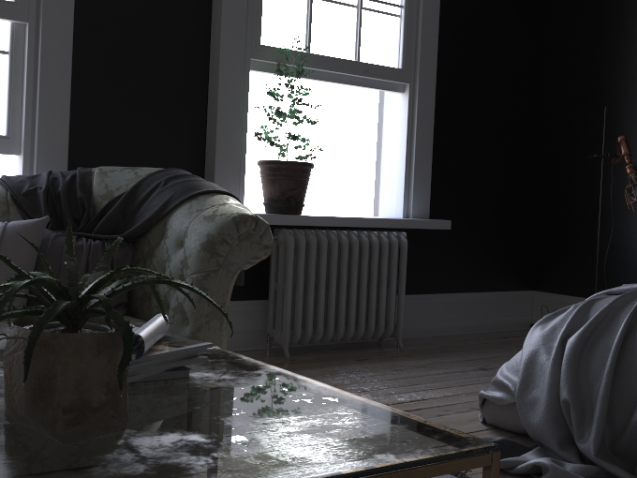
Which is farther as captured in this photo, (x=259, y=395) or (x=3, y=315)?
(x=259, y=395)

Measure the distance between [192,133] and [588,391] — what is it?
2.93 m

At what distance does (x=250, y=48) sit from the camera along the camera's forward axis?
5281mm

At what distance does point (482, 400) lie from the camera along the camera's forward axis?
3.86 m

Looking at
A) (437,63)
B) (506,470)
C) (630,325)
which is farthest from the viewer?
(437,63)

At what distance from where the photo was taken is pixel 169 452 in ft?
4.67

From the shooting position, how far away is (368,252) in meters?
5.61

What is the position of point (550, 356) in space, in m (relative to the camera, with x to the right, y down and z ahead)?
(0.98, 0.50, 3.54)

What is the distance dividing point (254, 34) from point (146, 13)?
71 centimetres

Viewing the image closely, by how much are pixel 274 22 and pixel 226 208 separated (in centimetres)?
220

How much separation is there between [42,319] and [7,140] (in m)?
3.41

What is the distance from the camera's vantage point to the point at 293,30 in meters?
5.50

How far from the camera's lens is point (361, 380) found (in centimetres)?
474

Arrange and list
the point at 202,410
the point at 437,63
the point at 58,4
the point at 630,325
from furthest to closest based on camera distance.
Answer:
the point at 437,63, the point at 58,4, the point at 630,325, the point at 202,410

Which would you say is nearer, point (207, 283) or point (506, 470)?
point (506, 470)

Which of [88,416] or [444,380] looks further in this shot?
[444,380]

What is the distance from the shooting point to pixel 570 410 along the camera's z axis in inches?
128

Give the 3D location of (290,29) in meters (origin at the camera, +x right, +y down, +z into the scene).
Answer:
(-0.18, -1.39, 5.48)

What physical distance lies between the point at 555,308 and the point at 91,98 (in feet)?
13.8

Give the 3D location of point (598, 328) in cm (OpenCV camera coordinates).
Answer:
(117, 37, 350)

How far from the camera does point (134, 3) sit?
4.92 m

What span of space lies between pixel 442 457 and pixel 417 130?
4815 millimetres

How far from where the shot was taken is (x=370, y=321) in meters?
5.67
